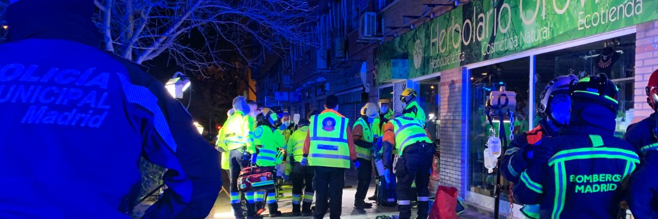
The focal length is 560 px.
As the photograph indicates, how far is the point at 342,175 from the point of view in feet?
26.9

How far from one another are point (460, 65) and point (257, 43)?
30704 mm

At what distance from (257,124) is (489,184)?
4039mm

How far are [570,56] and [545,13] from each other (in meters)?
0.67

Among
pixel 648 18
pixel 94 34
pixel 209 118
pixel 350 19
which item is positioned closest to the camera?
pixel 94 34

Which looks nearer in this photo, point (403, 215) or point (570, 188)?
point (570, 188)

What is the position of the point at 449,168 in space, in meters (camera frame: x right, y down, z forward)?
(2.34, 1.16, 10.95)

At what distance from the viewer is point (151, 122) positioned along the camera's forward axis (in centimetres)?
204

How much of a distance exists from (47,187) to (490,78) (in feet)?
28.4

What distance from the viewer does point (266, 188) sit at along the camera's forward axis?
29.8 feet

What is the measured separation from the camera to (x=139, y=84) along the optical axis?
6.71 feet

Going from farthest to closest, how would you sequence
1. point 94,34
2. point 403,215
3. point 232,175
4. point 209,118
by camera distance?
point 209,118 > point 232,175 > point 403,215 > point 94,34

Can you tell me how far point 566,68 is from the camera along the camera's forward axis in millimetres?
7761

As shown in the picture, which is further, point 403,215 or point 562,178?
point 403,215

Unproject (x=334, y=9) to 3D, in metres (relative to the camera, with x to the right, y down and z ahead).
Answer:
(0.23, -4.01, 22.63)

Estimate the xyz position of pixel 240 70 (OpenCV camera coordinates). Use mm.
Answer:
(-7754, -3453, 49571)

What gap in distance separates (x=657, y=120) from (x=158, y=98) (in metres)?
3.92

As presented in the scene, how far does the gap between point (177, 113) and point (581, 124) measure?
8.75ft

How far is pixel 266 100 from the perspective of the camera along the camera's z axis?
139ft

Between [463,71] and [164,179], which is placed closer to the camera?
[164,179]

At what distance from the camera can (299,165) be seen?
31.4 ft

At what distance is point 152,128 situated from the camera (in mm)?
2058

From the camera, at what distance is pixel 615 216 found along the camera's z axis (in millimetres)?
3645
